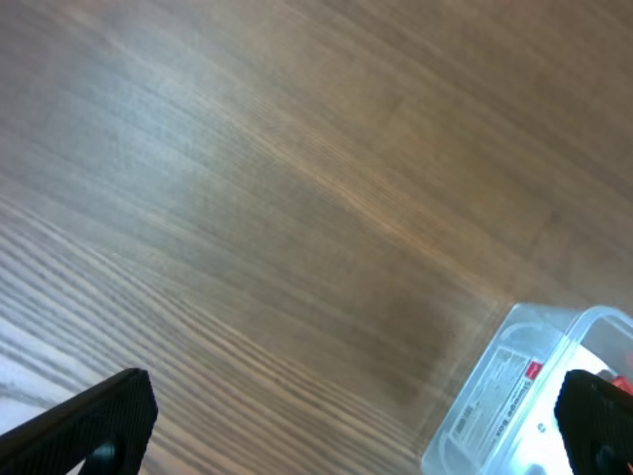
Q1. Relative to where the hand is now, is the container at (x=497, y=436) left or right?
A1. Right.

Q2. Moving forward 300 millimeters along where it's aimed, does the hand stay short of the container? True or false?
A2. False.

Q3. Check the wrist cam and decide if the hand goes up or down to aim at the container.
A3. Down.

